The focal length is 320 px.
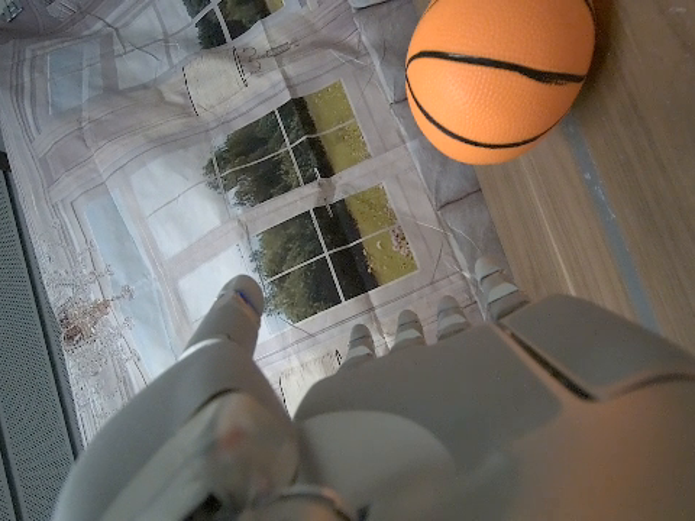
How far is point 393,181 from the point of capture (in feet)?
1.720

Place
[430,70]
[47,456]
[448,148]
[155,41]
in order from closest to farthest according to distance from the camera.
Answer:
[430,70]
[448,148]
[155,41]
[47,456]

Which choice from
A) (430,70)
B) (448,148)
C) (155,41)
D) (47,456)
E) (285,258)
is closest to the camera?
(430,70)

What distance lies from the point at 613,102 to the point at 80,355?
0.856 metres

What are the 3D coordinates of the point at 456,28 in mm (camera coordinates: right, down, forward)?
(62, -120, 184)

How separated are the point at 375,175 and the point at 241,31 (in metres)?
0.394

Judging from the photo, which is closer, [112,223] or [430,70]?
[430,70]

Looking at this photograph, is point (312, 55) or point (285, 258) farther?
point (312, 55)

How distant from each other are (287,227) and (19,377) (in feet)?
4.112

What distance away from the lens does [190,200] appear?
55.5cm

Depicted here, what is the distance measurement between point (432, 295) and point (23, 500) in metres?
1.399

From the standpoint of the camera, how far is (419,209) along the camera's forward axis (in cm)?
51.2

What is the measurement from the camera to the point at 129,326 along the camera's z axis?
1.962ft

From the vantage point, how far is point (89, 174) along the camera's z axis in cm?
61.5

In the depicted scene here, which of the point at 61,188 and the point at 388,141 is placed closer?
the point at 388,141

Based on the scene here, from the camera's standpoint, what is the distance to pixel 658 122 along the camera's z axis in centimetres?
17.6

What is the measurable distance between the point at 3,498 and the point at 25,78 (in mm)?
1098

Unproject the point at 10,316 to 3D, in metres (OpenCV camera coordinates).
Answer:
(-1.184, 0.182, 1.162)

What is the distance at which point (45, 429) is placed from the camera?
112.7cm

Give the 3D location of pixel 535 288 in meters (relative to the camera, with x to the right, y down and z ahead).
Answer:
(0.249, 0.035, 0.420)

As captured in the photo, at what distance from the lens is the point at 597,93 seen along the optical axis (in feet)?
0.697

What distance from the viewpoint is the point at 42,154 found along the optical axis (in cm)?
64.4

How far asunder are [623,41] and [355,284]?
0.370 m
